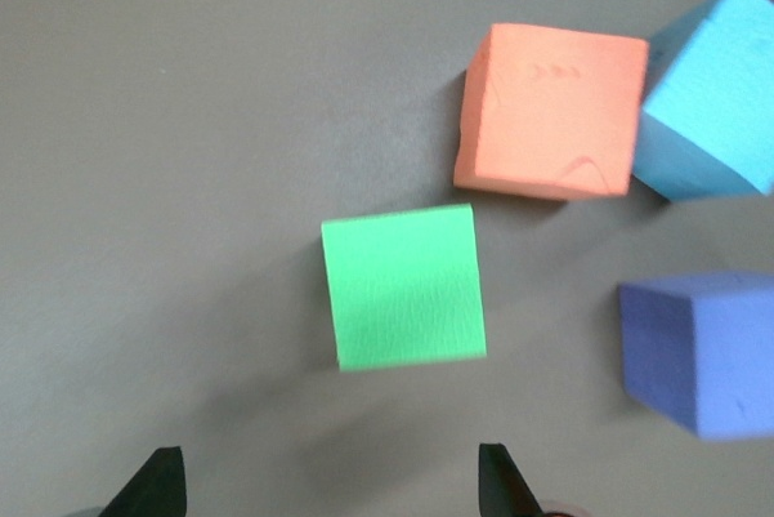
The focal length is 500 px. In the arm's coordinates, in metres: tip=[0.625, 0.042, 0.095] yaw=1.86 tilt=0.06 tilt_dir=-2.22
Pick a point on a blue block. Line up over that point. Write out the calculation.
Blue block: at (706, 116)
Where the gripper would land: (349, 373)
Gap right in the image ≈ 0.146 m
Gap up in the image ≈ 0.116 m
Image right, in the arm's axes = (cos(yaw), sin(yaw)) = (cos(1.86), sin(1.86)) = (-0.285, 0.958)
Image up, in the arm's axes = (-sin(yaw), cos(yaw)) = (-0.958, -0.285)
Move = gap right × image right + gap up × image up = 0.146 × (-0.285, 0.958) + 0.116 × (-0.958, -0.285) = (-0.153, 0.107) m
Target = tip + move = (0.625, 0.042) + (-0.153, 0.107) = (0.472, 0.149) m
Distance to move = √((-0.153)² + 0.107²) = 0.187 m
Lined up before the move (within 0.02 m)? 0.187 ≥ 0.02, so no
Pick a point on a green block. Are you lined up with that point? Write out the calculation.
Green block: at (403, 270)
Where the gripper would land: (349, 373)
Gap right in the image ≈ 0.026 m
Gap up in the image ≈ 0.057 m
Image right, in the arm's axes = (cos(yaw), sin(yaw)) = (cos(1.86), sin(1.86)) = (-0.285, 0.958)
Image up, in the arm's axes = (-sin(yaw), cos(yaw)) = (-0.958, -0.285)
Move = gap right × image right + gap up × image up = 0.026 × (-0.285, 0.958) + 0.057 × (-0.958, -0.285) = (-0.062, 0.009) m
Target = tip + move = (0.625, 0.042) + (-0.062, 0.009) = (0.563, 0.051) m
Distance to move = √((-0.062)² + 0.009²) = 0.063 m
Lined up (within 0.02 m)? 0.063 ≥ 0.02, so no
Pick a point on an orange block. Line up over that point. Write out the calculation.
Orange block: at (551, 93)
Where the gripper would land: (349, 373)
Gap right in the image ≈ 0.086 m
Gap up in the image ≈ 0.127 m
Image right, in the arm's axes = (cos(yaw), sin(yaw)) = (cos(1.86), sin(1.86)) = (-0.285, 0.958)
Image up, in the arm's axes = (-sin(yaw), cos(yaw)) = (-0.958, -0.285)
Move = gap right × image right + gap up × image up = 0.086 × (-0.285, 0.958) + 0.127 × (-0.958, -0.285) = (-0.146, 0.046) m
Target = tip + move = (0.625, 0.042) + (-0.146, 0.046) = (0.479, 0.088) m
Distance to move = √((-0.146)² + 0.046²) = 0.153 m
Lined up before the move (within 0.02 m)? 0.153 ≥ 0.02, so no
